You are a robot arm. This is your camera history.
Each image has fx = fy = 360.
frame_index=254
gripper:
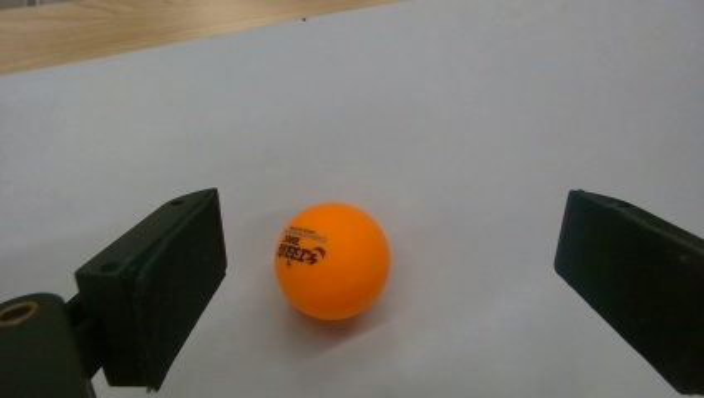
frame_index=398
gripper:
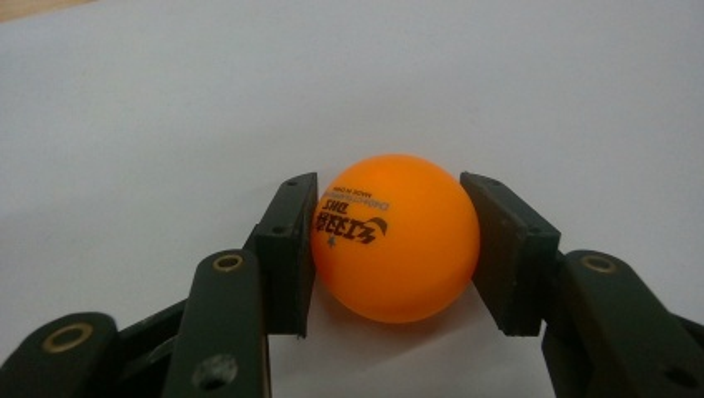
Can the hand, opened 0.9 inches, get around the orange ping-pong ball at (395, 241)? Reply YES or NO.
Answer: NO
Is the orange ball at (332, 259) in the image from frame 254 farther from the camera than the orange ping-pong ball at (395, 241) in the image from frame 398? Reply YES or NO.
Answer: YES
